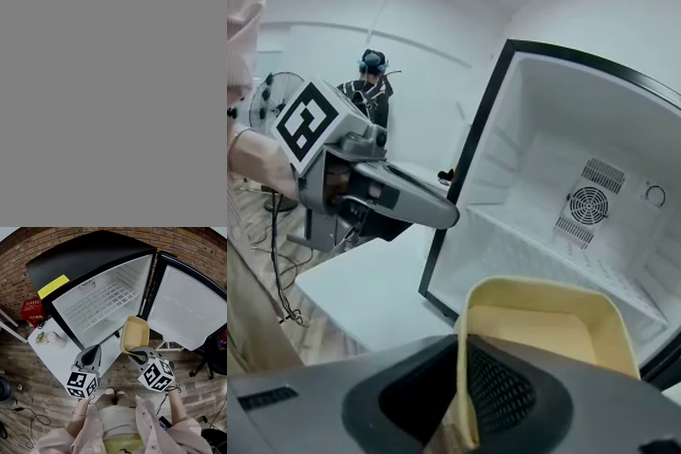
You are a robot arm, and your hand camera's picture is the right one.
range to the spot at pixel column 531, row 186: 41.0 cm
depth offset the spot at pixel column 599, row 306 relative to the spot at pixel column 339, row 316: -15.1 cm
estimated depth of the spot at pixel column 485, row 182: 30.3 cm
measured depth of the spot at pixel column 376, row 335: 27.8 cm
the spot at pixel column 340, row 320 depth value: 27.8 cm
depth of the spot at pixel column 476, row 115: 24.4 cm
